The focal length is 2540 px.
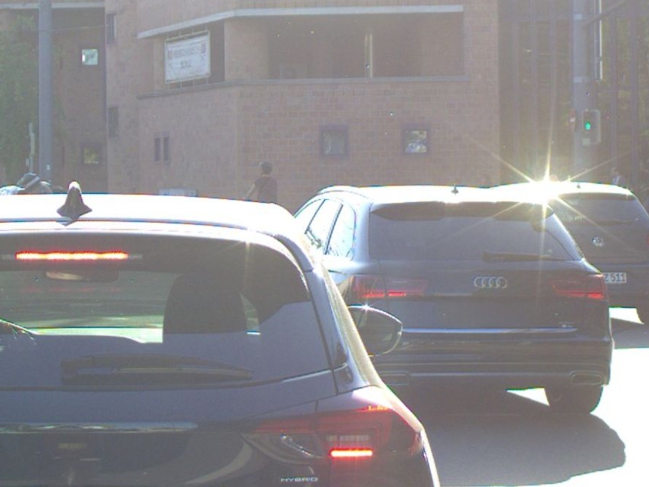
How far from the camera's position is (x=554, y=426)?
15.4 meters

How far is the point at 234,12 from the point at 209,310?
72.1 m

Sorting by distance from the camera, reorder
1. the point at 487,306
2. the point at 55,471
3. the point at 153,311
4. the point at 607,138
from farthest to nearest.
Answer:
the point at 607,138 > the point at 487,306 > the point at 153,311 > the point at 55,471

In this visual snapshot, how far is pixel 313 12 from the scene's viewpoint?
249 ft

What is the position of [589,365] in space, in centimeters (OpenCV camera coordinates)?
(152, 70, 1469)

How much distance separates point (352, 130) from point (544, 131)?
565 centimetres

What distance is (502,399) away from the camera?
48.7 feet

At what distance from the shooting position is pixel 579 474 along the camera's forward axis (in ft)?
42.6

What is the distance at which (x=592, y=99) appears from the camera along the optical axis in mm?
74116

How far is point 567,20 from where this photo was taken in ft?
262

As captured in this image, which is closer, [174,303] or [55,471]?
[55,471]

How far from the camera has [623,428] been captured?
1559cm

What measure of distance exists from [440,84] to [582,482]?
6235 centimetres

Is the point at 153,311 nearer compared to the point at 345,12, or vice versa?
the point at 153,311

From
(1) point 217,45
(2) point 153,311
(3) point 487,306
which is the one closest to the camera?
(2) point 153,311

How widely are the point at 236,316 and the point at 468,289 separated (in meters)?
9.44

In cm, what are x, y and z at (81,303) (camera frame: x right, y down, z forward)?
(-54, 14, 567)

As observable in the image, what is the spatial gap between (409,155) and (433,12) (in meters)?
4.46

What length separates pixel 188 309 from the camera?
5634 millimetres

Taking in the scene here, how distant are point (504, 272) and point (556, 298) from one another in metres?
0.34

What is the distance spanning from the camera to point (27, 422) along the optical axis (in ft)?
17.5

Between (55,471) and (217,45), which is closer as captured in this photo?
(55,471)

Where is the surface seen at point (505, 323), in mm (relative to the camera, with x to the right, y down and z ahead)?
(1040, 459, 14675)
